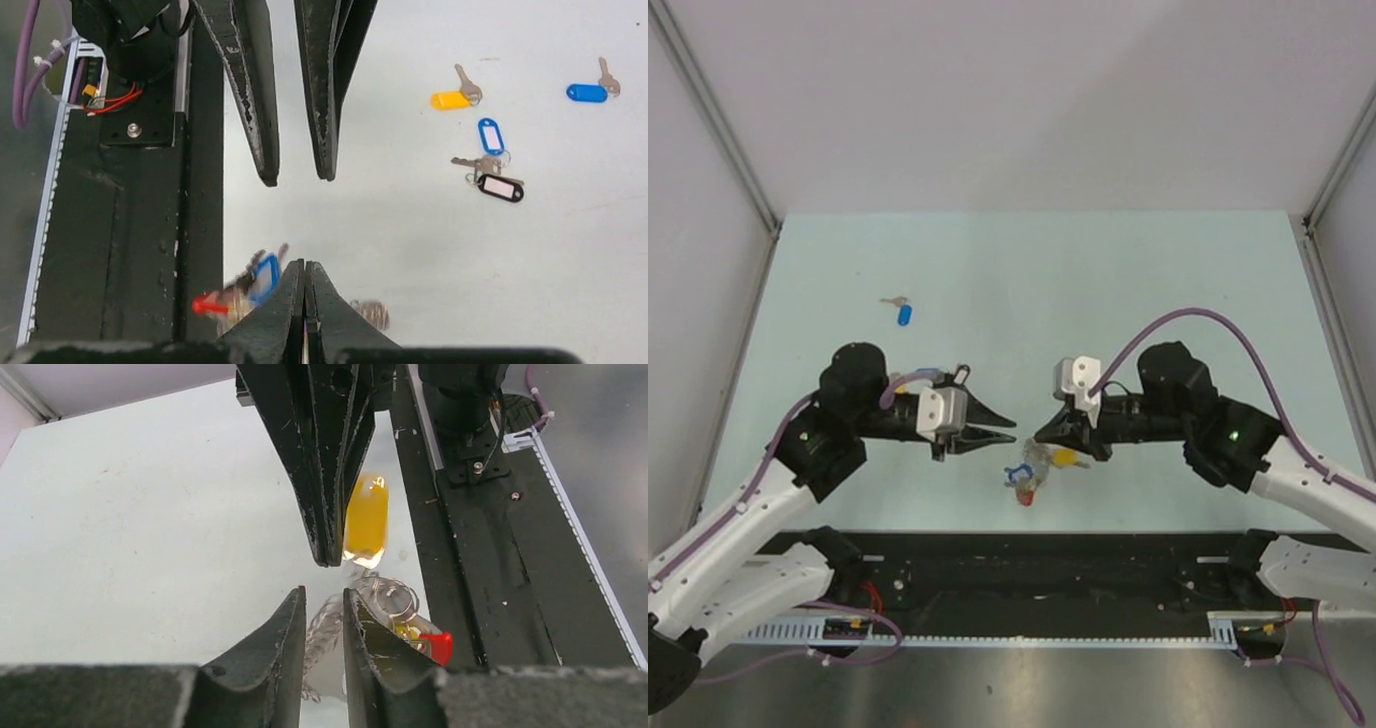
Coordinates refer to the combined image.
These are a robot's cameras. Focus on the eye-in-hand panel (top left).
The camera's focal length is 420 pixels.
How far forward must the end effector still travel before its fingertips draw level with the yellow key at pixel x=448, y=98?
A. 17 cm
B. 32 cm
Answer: B
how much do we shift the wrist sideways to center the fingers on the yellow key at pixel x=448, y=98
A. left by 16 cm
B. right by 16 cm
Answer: B
